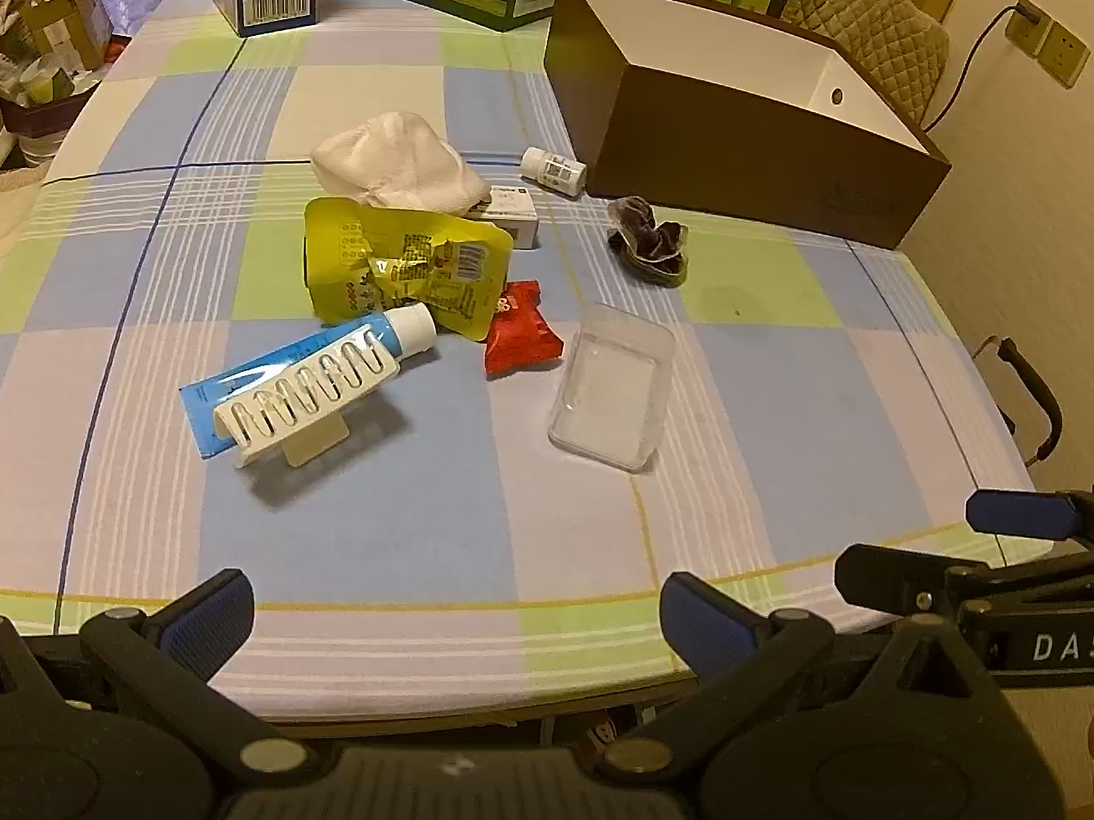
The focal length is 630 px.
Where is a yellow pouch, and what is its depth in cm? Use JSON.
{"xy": [403, 264], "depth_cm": 31.9}
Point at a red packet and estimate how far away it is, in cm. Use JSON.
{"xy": [520, 327], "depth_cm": 34.3}
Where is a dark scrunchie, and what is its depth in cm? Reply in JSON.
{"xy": [650, 239], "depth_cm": 38.8}
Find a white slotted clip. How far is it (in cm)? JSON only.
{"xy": [305, 402], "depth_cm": 27.2}
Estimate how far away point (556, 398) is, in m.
0.35
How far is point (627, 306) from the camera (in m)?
0.40
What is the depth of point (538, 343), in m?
0.34
